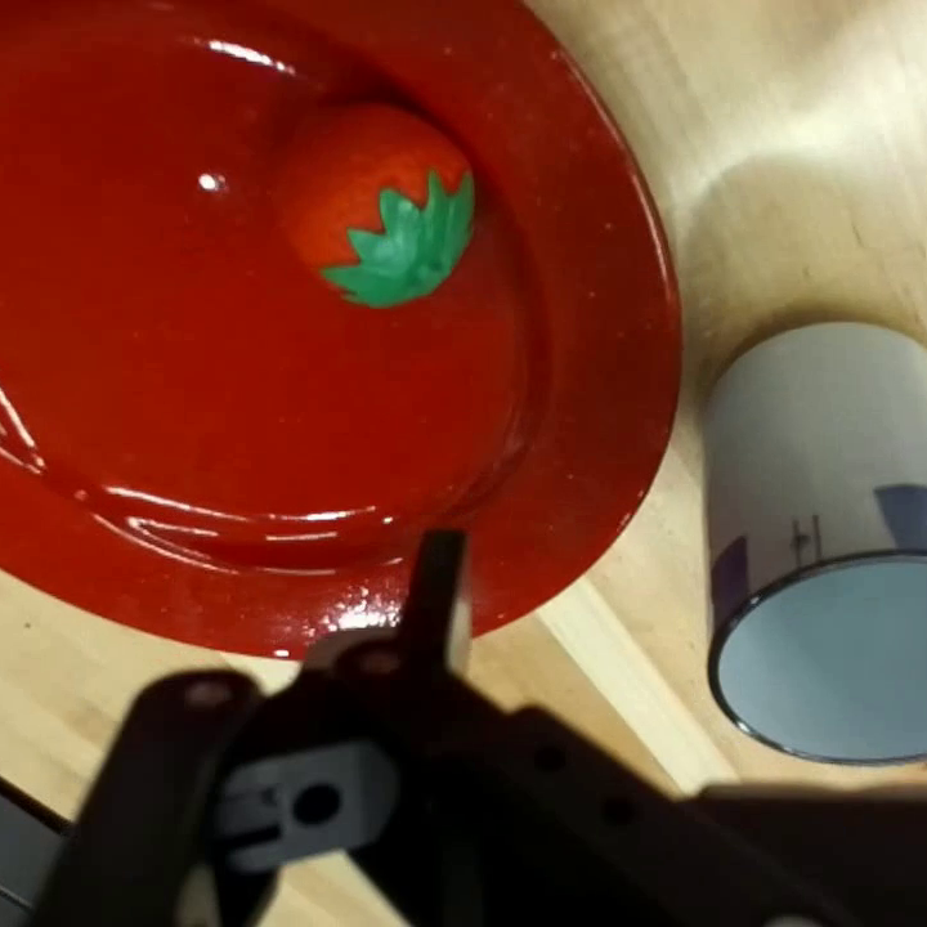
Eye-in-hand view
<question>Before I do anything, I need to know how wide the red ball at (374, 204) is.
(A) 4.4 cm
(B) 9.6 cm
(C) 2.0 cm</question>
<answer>A</answer>
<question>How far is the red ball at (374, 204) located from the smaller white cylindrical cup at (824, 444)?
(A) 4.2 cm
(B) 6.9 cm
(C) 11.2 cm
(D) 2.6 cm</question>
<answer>C</answer>
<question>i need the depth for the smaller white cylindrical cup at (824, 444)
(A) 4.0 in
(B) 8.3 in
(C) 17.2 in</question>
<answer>B</answer>
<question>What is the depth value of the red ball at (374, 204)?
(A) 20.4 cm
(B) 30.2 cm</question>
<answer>A</answer>
